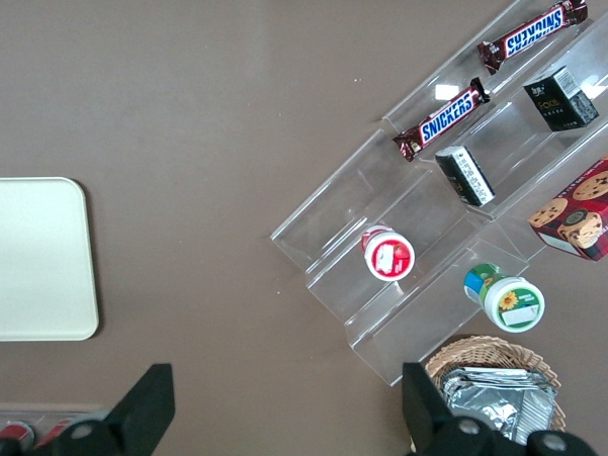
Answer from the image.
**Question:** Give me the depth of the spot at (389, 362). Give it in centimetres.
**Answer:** 54.0 cm

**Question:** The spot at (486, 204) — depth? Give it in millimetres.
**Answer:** 459 mm

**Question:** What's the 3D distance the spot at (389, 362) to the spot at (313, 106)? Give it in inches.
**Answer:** 14.6 in

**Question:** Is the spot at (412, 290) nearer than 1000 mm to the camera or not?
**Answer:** yes

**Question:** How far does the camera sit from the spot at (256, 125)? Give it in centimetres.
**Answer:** 57.9 cm

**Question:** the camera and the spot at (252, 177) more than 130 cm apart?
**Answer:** no

